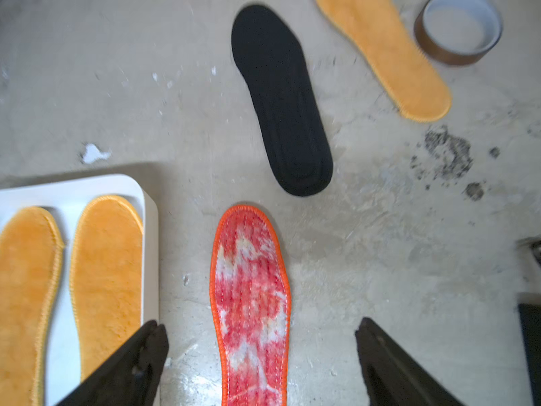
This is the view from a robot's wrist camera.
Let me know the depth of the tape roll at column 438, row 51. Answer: 25.8 cm
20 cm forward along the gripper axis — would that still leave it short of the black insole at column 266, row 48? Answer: yep
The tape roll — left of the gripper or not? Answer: nope
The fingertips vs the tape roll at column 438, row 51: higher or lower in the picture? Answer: lower
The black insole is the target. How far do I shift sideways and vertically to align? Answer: right by 0.8 cm; up by 12.0 cm
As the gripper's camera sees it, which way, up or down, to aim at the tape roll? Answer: up
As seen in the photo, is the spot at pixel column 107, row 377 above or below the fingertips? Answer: below
